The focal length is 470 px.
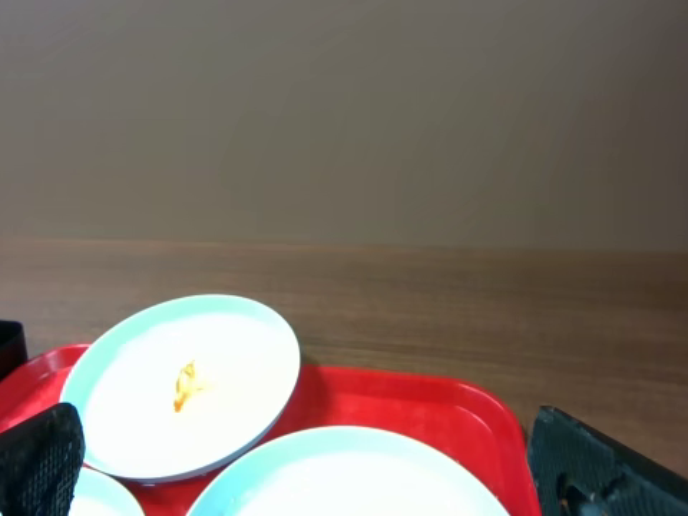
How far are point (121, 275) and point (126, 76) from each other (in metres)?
0.26

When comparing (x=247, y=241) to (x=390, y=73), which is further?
(x=247, y=241)

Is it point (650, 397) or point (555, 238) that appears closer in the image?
point (650, 397)

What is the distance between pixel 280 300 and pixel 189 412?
189mm

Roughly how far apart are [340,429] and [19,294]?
46.2 centimetres

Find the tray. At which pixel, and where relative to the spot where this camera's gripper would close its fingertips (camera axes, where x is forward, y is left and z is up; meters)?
[424, 402], offset (0.265, -0.069, -0.075)

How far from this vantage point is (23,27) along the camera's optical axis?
0.56m

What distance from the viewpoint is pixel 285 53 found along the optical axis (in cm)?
53.8

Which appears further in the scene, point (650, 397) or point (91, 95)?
point (91, 95)

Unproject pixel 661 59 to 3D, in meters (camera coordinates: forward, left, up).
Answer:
(0.505, -0.327, 0.205)

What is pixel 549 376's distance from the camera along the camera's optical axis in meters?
0.39

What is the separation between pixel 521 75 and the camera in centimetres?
52.4

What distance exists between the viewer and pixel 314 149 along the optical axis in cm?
58.5

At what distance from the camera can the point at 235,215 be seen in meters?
0.64

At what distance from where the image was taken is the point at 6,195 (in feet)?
2.19

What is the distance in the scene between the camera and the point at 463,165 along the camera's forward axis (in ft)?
1.88

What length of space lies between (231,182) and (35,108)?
0.29 meters

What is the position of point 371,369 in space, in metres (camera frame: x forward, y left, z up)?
(0.402, -0.023, -0.095)
